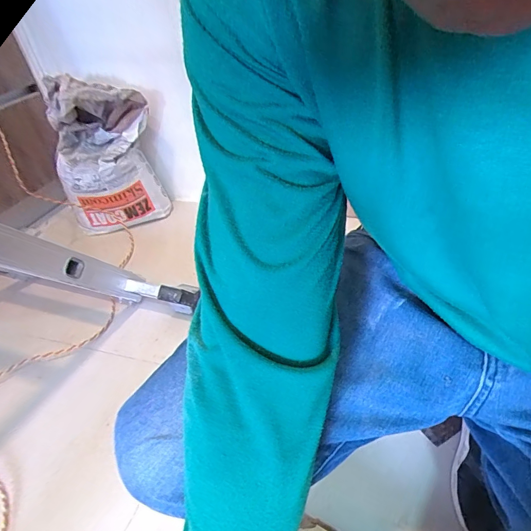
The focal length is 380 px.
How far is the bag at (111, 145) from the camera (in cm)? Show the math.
Opposite edges: (66, 74), (104, 234)
True span ≈ 42.2 cm
Apparent span = √((104 - 66)² + (234 - 74)²) = 164 px
Distance from the camera = focal length × true span / apparent span = 380 × 42.2 / 164 = 97.8 cm
